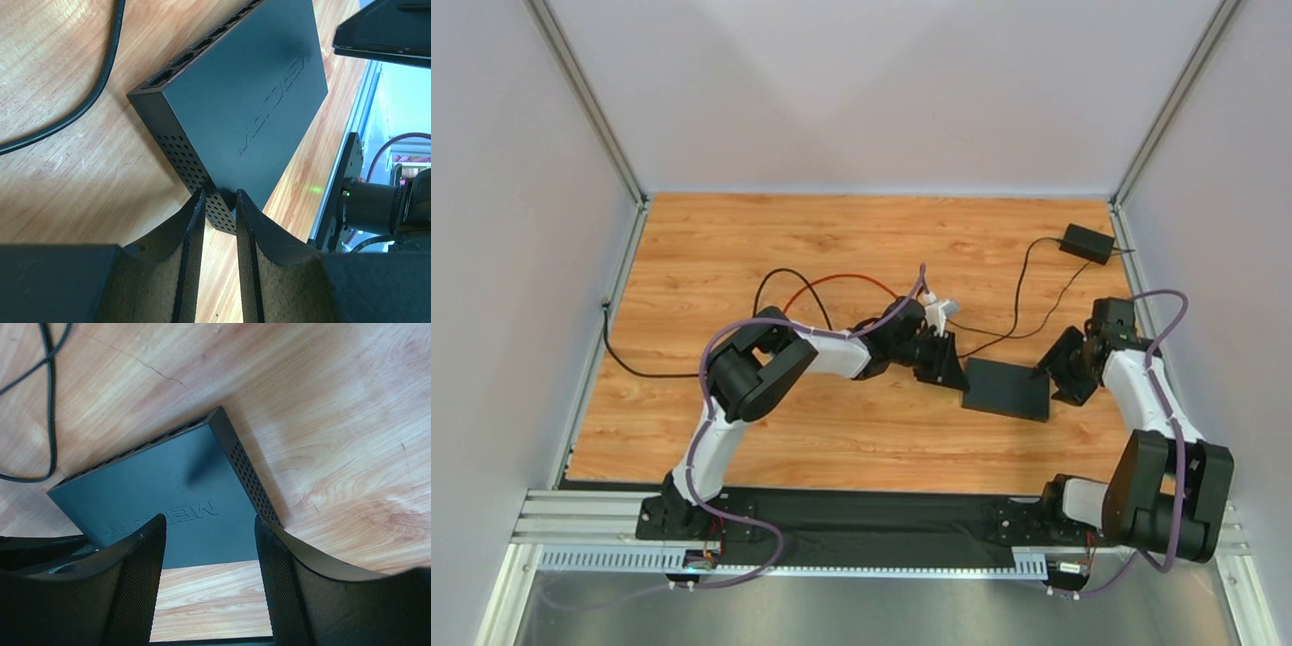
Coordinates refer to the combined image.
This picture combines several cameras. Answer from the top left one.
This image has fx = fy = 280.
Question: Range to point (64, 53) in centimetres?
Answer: Point (64, 53) sits about 10.2 centimetres away.

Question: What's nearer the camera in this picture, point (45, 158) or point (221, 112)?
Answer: It's point (45, 158).

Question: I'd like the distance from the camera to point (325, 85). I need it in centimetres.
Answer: The camera is 23.8 centimetres from point (325, 85).

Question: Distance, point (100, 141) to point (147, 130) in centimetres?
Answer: Around 2.4 centimetres, point to point.

